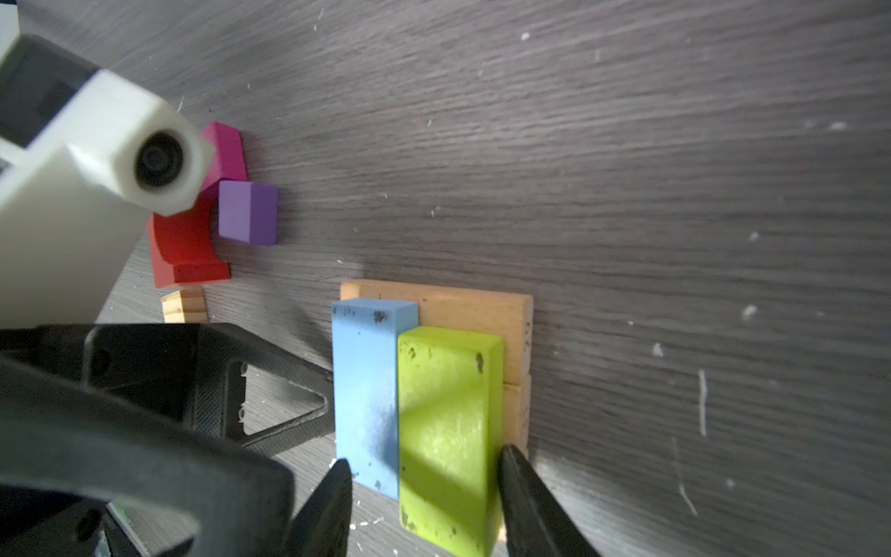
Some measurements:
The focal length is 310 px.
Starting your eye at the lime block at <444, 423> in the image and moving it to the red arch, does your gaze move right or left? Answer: left
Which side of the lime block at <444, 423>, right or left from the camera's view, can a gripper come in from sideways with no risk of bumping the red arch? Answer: right
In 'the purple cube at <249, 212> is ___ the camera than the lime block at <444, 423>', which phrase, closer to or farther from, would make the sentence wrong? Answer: closer to
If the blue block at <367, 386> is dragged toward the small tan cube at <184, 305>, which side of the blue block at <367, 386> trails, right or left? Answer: right
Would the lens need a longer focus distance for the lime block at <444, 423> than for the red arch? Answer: no
